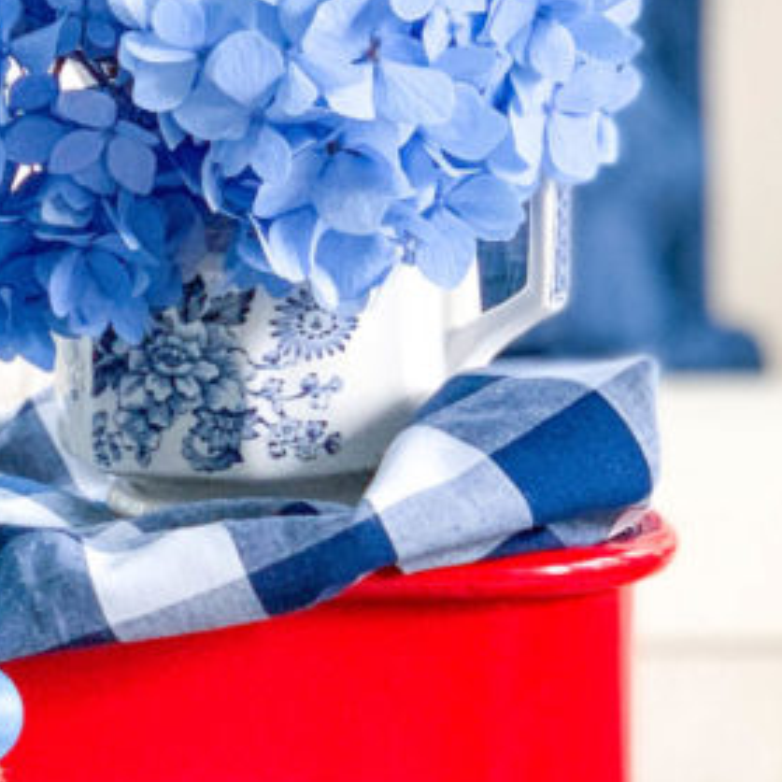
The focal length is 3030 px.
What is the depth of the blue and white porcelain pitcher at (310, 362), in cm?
90.2
